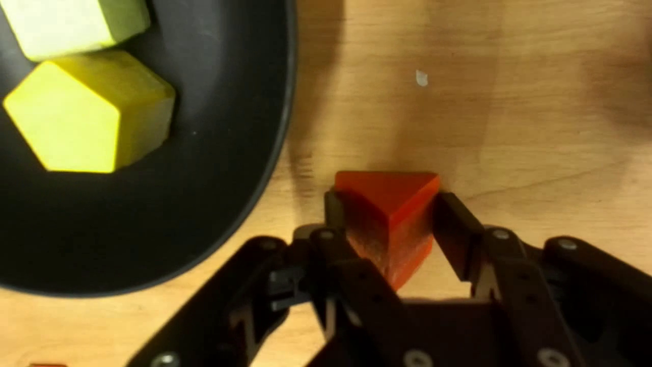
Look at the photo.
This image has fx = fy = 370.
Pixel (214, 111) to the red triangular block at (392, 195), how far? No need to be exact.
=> 81 millimetres
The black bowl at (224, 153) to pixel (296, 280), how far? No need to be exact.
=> 59 millimetres
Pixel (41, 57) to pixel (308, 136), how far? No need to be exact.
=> 98 millimetres
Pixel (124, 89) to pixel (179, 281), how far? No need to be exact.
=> 117 millimetres
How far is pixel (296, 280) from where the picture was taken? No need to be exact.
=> 116 millimetres
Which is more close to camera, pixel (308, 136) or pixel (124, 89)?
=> pixel (124, 89)
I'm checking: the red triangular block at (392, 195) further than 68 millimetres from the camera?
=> yes
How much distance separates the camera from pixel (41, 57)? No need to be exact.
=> 127 millimetres
